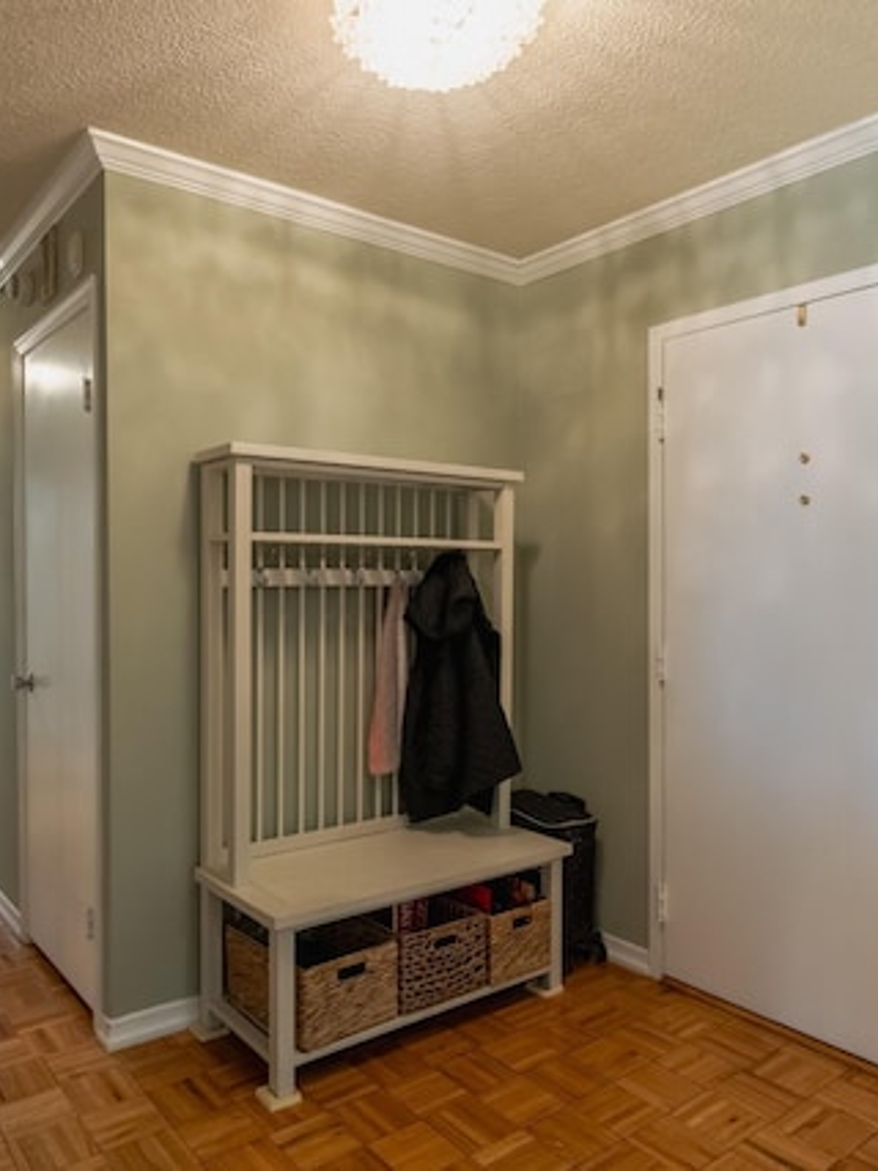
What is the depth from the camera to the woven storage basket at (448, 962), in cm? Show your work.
Opposite edges: (442, 897), (441, 1003)
True size parallel to the image plane ≈ 28.8 cm
Apparent size = √((442 − 441)² + (1003 − 897)²) = 106 px
Focal length ≈ 900 px
Depth = focal length × true size ÷ apparent size = 900 × 28.8 ÷ 106 = 244.5 cm
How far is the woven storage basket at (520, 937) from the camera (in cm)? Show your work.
Opposite edges: (545, 899), (491, 983)
True size parallel to the image plane ≈ 28.4 cm
Apparent size = √((545 − 491)² + (983 − 899)²) = 100 px
Depth = focal length × true size ÷ apparent size = 900 × 28.4 ÷ 100 = 255.6 cm
